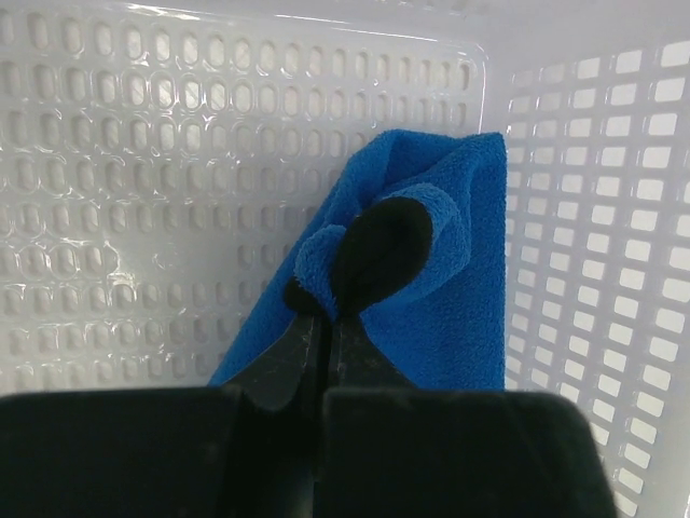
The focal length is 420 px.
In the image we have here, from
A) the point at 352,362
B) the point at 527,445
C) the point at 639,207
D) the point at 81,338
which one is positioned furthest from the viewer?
the point at 81,338

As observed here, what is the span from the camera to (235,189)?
17.2 centimetres

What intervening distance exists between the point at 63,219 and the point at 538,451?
0.582 ft

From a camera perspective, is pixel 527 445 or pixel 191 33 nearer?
pixel 527 445

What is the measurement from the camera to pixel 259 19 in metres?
0.159

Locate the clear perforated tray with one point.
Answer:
(163, 194)

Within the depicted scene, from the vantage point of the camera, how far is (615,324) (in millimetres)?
151

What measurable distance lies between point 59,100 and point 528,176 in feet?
0.598

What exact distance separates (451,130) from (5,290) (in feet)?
0.633

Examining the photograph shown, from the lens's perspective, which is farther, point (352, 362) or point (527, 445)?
point (352, 362)

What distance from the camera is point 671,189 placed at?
0.132 metres

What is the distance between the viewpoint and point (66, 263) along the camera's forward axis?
160 millimetres

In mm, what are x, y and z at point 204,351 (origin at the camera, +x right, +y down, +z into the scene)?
(-62, 37, 183)

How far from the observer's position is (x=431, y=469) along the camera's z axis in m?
0.030

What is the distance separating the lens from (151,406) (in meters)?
0.033

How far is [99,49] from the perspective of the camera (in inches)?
5.82

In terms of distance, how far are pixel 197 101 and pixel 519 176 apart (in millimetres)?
135

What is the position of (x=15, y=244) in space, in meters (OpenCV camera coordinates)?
(-0.123, -0.008, 0.154)

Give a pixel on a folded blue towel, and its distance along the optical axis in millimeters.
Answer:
(458, 271), 163 millimeters
